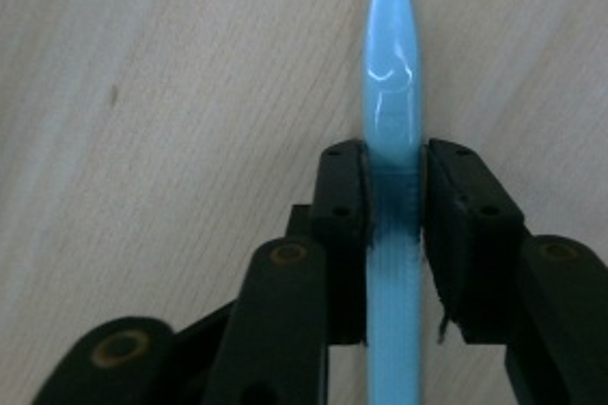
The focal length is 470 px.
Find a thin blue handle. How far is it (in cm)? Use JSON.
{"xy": [391, 82], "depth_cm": 9.5}
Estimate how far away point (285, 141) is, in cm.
11.1
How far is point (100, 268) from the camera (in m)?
0.116
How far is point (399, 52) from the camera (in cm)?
9.9
